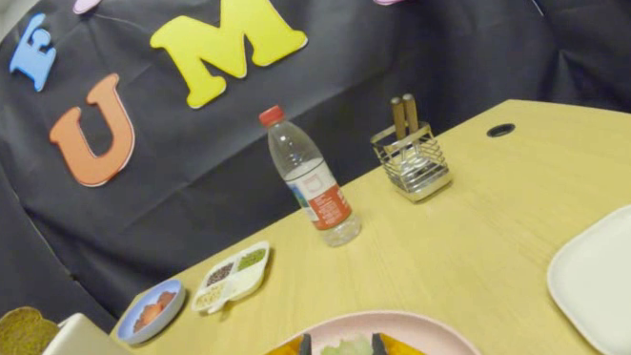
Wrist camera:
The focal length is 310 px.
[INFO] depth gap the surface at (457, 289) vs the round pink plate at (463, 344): 8.5 cm
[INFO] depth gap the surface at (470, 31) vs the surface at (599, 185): 47.4 cm
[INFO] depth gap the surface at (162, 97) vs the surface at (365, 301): 43.9 cm
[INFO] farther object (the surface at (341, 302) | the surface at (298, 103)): The surface at (298, 103)
